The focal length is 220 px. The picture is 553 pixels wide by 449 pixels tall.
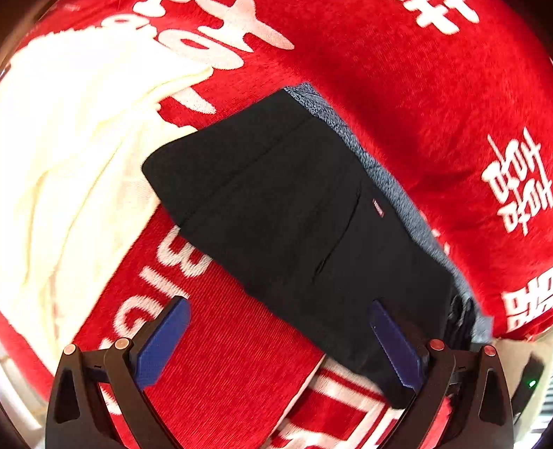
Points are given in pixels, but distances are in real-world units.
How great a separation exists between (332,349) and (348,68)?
11.72 inches

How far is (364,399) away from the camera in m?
0.154

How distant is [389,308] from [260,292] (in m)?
0.073

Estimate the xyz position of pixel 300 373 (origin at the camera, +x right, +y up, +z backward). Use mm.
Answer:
(20, -123, -147)

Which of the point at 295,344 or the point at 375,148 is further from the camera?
the point at 375,148

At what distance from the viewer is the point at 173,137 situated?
0.452ft

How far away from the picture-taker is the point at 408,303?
0.187m

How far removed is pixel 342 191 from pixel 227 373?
0.161m

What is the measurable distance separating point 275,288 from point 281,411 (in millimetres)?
117

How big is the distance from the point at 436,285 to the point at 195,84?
1.145 ft

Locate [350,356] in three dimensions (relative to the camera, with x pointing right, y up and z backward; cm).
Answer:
(5.9, -10.5, -14.2)

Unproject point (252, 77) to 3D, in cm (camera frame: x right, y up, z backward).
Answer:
(-2.7, 16.4, -20.1)

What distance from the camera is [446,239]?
0.965ft

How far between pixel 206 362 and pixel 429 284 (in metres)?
0.249

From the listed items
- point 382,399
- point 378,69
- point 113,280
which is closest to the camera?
point 113,280

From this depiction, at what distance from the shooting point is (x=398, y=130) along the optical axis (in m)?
0.233

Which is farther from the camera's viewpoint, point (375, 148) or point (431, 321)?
point (375, 148)

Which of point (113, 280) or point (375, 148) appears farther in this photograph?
point (375, 148)

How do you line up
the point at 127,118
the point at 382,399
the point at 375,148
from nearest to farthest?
the point at 127,118, the point at 382,399, the point at 375,148

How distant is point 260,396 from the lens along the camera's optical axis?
0.124 meters

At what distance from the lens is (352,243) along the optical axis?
0.163 metres

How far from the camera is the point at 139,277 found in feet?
0.352

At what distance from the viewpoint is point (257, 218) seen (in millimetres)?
131
